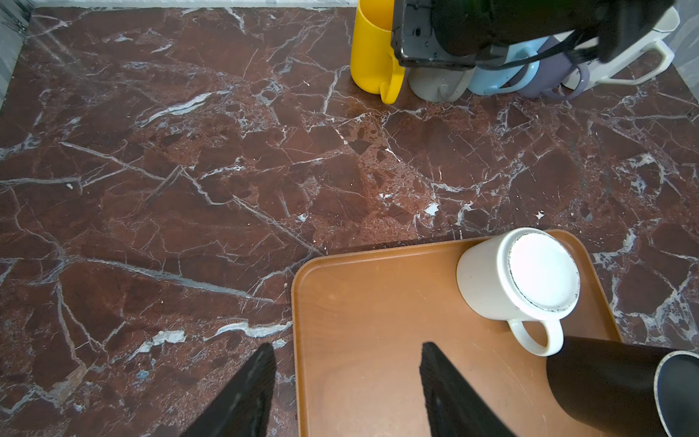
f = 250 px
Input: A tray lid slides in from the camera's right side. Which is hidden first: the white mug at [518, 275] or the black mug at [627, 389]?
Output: the black mug
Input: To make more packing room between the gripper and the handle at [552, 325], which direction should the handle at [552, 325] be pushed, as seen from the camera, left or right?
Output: right
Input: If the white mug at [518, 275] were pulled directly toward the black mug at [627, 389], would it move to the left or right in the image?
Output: right
